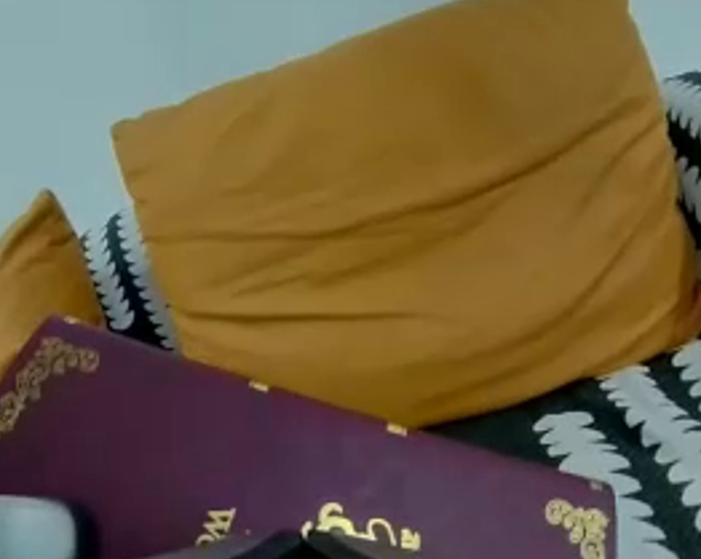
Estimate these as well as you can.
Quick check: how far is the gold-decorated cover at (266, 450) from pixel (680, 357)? Close to 33.7 centimetres.
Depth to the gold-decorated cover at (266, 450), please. 11.3 centimetres, roughly.
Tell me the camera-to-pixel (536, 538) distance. Roughly 11.0 centimetres from the viewpoint.
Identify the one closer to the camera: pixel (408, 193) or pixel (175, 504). Pixel (175, 504) is closest.
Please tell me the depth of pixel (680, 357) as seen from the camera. About 27.7 centimetres.
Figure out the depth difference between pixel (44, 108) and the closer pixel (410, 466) Just about 36.5 centimetres.
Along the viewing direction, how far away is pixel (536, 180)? About 30.4 centimetres.
